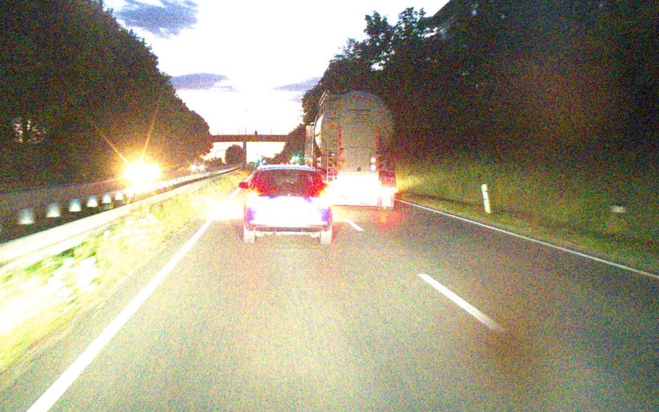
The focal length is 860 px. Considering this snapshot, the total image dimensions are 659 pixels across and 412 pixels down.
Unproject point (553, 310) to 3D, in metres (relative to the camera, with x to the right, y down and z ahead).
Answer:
(2.39, 1.06, 9.44)

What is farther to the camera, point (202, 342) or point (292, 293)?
point (292, 293)

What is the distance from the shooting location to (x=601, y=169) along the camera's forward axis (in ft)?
97.4

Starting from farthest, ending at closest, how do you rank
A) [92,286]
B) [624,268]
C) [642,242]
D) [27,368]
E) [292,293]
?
[642,242]
[624,268]
[292,293]
[92,286]
[27,368]

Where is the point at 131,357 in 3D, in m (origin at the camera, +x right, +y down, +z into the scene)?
(-1.56, 1.14, 6.76)

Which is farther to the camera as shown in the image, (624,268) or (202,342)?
(624,268)

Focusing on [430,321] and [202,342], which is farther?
[430,321]

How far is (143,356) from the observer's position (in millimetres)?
6756

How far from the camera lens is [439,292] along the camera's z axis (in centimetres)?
1051

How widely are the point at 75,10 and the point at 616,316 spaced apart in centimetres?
5454

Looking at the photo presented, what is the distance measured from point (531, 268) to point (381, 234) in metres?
5.88

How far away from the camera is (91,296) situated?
9.09m

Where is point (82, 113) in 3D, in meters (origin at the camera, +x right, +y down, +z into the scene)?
(-19.83, -7.08, 67.94)

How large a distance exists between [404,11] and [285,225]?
166 ft

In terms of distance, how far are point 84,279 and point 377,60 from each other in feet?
184

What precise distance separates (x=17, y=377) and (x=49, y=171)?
208 ft

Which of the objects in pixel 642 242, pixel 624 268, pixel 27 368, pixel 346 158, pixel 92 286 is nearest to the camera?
pixel 27 368

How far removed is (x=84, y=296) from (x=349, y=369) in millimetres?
3579

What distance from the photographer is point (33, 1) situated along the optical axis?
51868mm

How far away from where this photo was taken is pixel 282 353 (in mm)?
7069

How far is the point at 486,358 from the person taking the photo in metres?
7.02

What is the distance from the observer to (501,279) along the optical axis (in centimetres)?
1192

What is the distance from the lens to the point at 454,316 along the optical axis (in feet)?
29.3
